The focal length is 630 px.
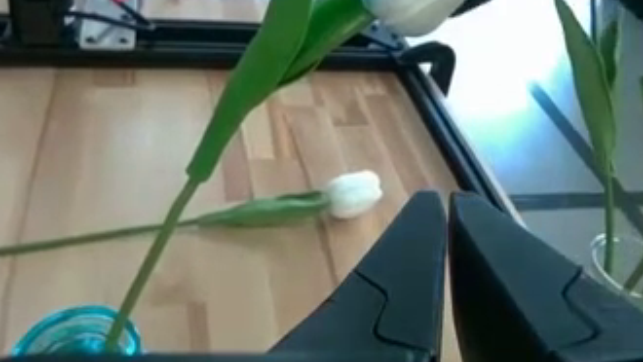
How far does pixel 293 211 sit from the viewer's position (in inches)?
19.78

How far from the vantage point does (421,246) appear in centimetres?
8.2

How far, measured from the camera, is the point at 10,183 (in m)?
0.509

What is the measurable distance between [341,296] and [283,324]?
37.8 centimetres

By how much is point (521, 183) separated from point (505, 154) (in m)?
0.147

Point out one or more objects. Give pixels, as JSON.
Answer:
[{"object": "clear vase", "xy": [630, 261]}]

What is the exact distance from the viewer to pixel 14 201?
1.624 feet

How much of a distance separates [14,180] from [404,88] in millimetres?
380

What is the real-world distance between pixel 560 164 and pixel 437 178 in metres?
1.631

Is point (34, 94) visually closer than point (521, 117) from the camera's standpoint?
Yes

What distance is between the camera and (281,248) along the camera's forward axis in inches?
19.22

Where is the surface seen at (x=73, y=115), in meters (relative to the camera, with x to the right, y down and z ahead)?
(-0.215, -0.059, 0.581)

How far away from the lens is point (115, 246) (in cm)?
47.3

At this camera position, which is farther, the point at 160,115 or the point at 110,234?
the point at 160,115

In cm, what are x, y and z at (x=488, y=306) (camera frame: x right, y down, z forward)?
(2.1, 1.6, 8.0)

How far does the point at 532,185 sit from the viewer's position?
1942mm

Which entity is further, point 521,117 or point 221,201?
point 521,117

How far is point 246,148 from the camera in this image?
57.4cm
